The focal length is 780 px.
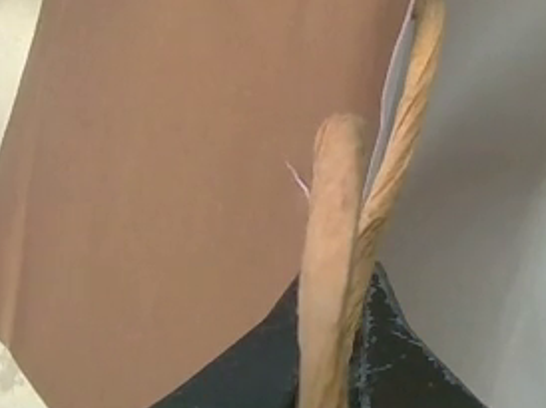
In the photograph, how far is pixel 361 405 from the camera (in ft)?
0.271

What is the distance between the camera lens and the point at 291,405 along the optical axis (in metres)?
0.084

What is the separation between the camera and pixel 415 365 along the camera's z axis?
93 millimetres

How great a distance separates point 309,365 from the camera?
0.095m

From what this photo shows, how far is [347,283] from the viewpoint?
10.4 centimetres
